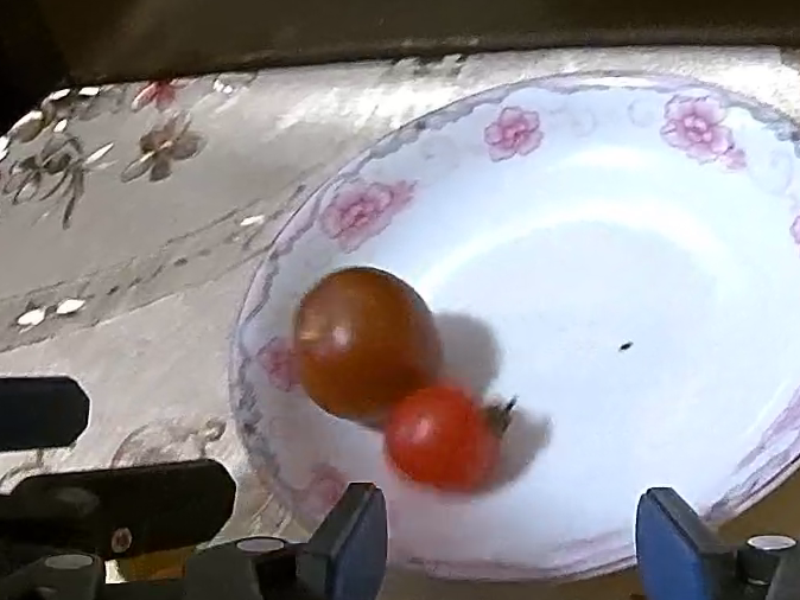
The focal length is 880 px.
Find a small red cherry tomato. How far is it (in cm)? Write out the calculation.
Pixel: (439, 435)
Opposite edges: (383, 439), (501, 439)
Size in pixels = 501 − 383 = 118 px
True size ≈ 3.0 cm
Depth = focal length × true size ÷ size in pixels = 880 × 3.0 ÷ 118 = 22.4 cm
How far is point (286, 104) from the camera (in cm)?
36.9
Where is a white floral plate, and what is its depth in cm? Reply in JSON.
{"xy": [745, 170], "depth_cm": 26.1}
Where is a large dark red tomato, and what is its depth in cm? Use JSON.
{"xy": [363, 342], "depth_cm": 21.9}
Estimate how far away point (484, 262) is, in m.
0.28
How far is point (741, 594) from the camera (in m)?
0.09
